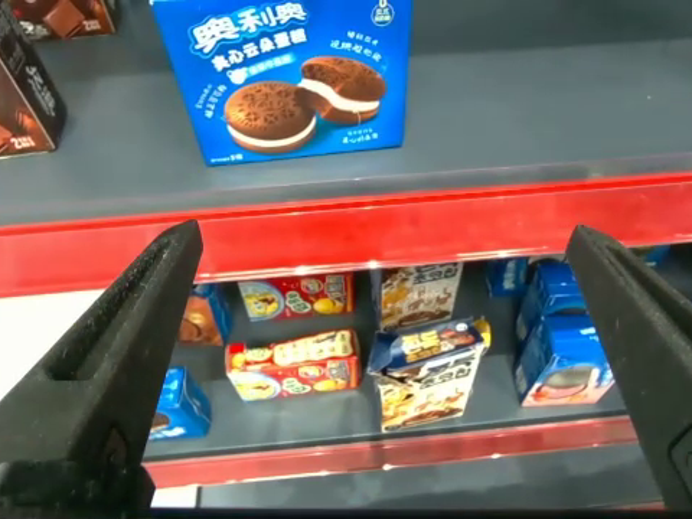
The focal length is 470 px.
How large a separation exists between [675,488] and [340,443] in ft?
1.696

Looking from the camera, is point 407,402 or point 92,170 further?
point 407,402

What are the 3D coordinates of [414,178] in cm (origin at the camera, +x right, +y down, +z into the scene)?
(3.6, -4.3, 24.8)

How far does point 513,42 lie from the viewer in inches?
12.98

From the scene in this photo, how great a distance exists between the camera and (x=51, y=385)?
0.247 feet

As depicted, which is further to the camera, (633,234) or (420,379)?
(420,379)

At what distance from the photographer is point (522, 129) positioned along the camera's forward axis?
0.271 meters

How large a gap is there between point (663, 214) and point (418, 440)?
403 millimetres

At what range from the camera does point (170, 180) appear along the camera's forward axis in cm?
25.5

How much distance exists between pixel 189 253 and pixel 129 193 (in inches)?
6.12

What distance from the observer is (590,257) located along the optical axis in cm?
11.4

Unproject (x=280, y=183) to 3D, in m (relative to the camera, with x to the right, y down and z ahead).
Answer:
(-0.034, -0.040, 0.249)

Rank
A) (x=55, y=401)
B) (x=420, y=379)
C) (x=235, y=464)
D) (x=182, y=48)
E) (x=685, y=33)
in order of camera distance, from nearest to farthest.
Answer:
(x=55, y=401), (x=182, y=48), (x=685, y=33), (x=420, y=379), (x=235, y=464)

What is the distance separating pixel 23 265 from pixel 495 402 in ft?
1.720

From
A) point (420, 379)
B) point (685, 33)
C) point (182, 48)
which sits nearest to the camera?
point (182, 48)

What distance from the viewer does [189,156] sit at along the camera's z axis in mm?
268

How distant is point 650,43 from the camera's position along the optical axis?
1.063 feet

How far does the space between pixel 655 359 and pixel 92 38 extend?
1.371 ft

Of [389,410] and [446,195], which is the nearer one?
[446,195]

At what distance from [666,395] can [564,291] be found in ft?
1.570

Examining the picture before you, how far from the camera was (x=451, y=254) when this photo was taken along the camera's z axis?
26.0cm

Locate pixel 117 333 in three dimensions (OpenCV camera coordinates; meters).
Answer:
(-0.043, 0.014, 0.088)

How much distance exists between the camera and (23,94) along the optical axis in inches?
9.85
